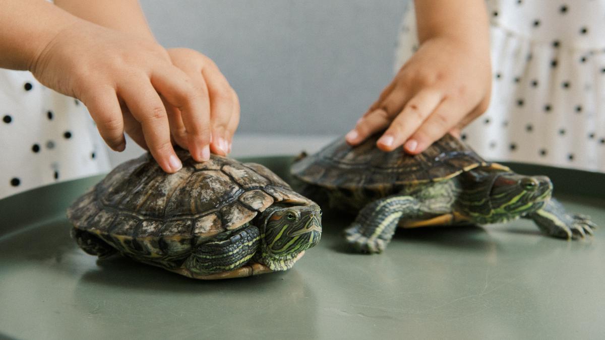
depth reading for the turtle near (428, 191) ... 50.9 cm
